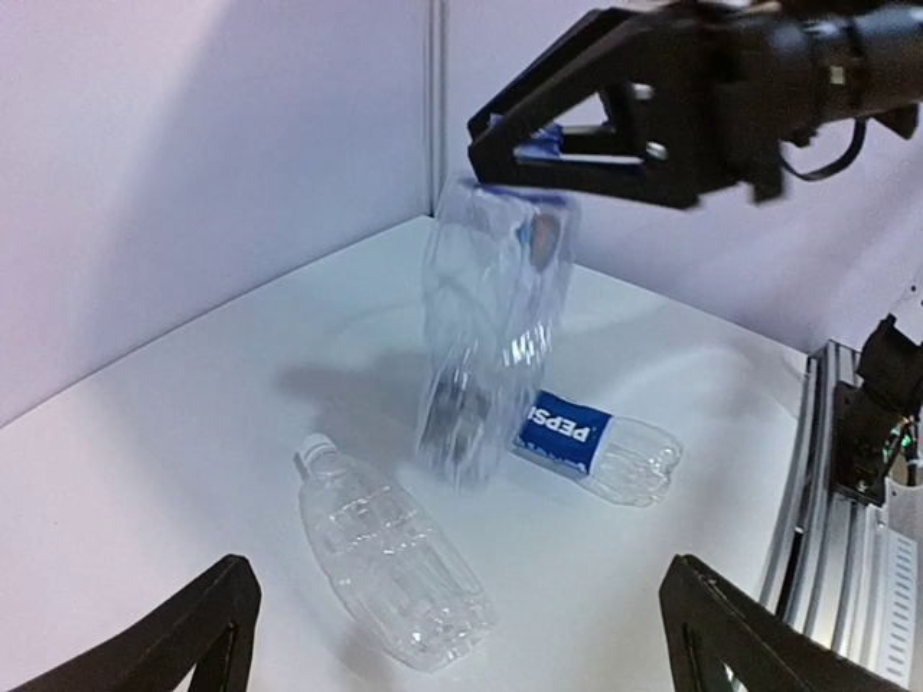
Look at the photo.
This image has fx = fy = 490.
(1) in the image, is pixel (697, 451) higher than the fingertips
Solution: Yep.
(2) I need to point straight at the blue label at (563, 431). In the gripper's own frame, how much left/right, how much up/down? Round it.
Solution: It's 8 cm to the right and 14 cm down.
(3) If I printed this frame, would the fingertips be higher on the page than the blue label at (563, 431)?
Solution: Nope.
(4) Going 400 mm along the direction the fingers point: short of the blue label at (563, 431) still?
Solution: Nope.
